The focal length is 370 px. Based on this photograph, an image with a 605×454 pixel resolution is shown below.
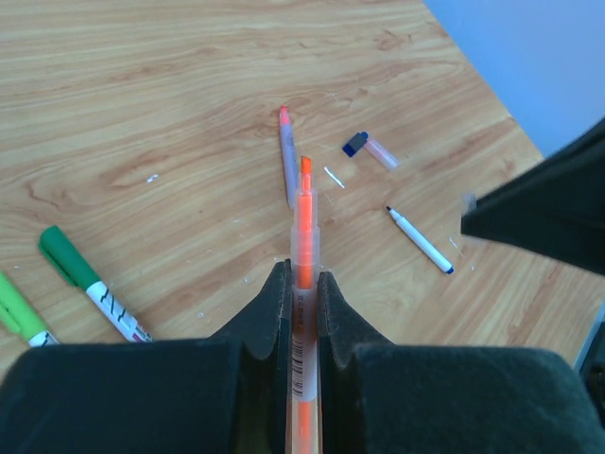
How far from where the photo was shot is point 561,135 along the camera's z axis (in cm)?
57.2

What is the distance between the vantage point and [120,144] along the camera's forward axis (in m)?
0.261

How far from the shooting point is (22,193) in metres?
0.220

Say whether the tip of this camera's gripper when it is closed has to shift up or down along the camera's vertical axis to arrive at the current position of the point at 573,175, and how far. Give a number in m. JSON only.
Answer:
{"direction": "up", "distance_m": 0.044}

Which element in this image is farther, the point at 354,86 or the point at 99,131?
the point at 354,86

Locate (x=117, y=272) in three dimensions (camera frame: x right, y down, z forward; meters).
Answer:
(-0.118, 0.026, 0.226)

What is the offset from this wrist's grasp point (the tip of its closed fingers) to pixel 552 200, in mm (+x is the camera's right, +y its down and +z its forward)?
(122, -33, 32)

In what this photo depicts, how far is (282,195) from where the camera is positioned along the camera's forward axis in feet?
1.002

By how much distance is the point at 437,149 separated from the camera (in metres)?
0.431

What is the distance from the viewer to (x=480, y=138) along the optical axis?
1.596 ft

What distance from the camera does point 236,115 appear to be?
1.043 ft

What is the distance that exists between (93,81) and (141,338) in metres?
0.193

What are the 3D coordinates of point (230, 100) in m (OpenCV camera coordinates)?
(-0.068, -0.113, 0.322)

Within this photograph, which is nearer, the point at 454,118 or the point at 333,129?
the point at 333,129

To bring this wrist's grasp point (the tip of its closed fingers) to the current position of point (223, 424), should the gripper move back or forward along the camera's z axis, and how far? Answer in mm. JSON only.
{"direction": "back", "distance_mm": 115}

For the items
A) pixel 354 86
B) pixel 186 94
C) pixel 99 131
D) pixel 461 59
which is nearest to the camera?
pixel 99 131

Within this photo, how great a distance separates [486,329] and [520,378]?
0.359m

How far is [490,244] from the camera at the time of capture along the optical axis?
15.90 inches

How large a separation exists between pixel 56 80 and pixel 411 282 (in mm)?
319

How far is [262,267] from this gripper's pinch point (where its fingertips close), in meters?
0.127

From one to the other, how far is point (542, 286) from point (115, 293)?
1.409 feet

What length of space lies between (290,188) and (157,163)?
10.3cm

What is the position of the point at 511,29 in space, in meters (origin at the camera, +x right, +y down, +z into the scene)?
(0.312, -0.307, 0.558)

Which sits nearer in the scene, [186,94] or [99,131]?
[99,131]

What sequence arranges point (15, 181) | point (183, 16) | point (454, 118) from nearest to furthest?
point (15, 181) < point (183, 16) < point (454, 118)

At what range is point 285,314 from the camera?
0.315ft
